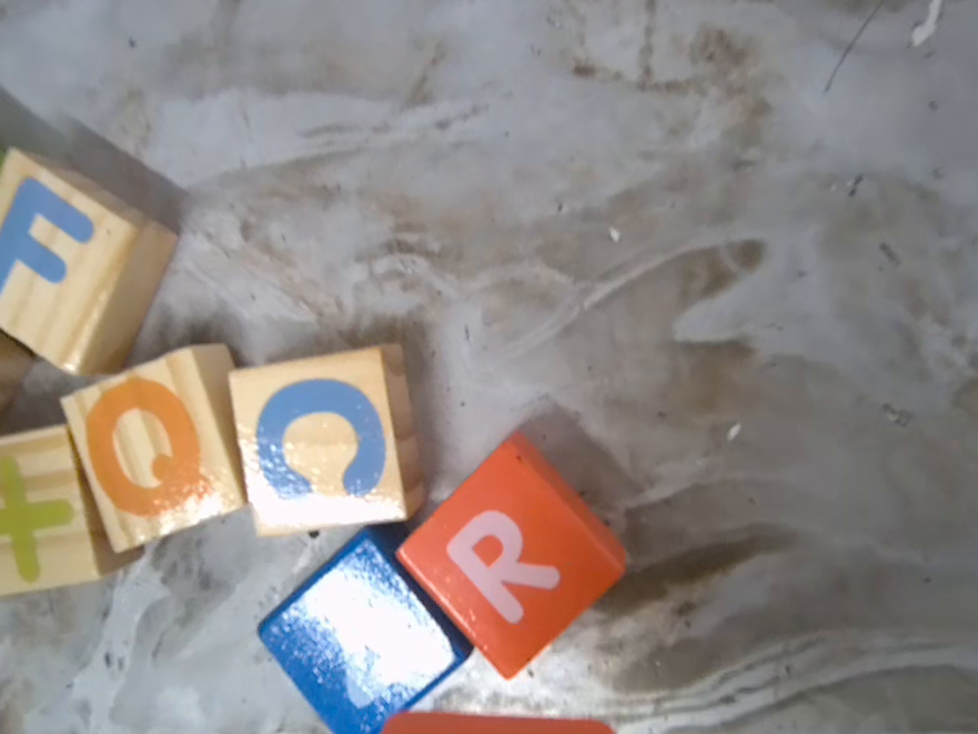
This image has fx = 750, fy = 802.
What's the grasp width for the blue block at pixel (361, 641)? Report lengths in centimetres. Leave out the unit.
2.9
